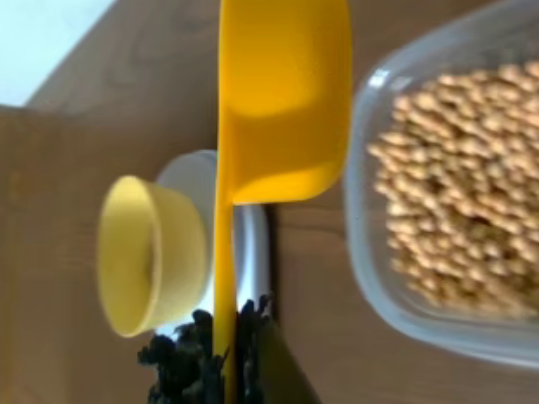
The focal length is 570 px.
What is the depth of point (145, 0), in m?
0.657
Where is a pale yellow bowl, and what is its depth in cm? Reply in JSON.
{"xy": [136, 244], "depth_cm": 48.2}
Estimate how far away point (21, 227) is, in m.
1.093
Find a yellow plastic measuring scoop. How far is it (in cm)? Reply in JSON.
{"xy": [282, 13], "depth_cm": 13.0}
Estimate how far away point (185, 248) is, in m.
0.394
